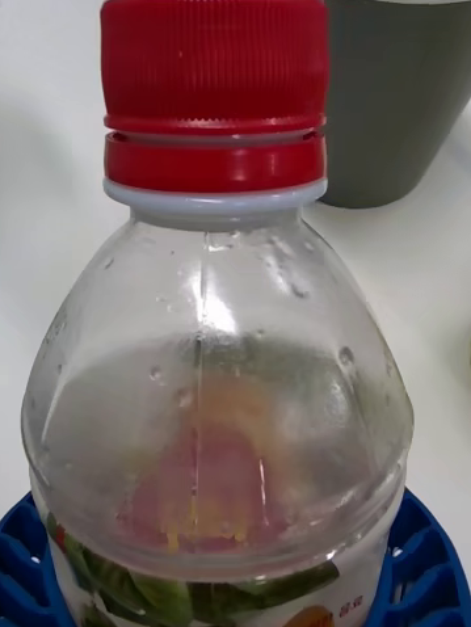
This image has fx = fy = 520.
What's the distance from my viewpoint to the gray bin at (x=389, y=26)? 12.0 inches
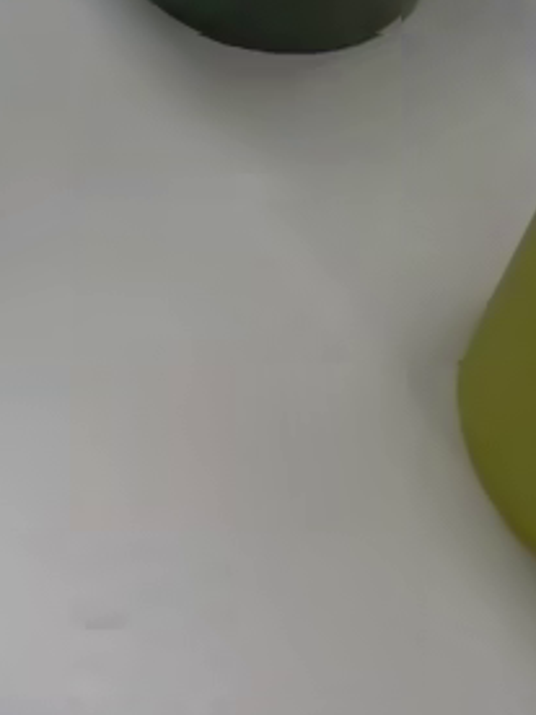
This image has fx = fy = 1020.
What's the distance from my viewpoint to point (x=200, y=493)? 14.2 inches
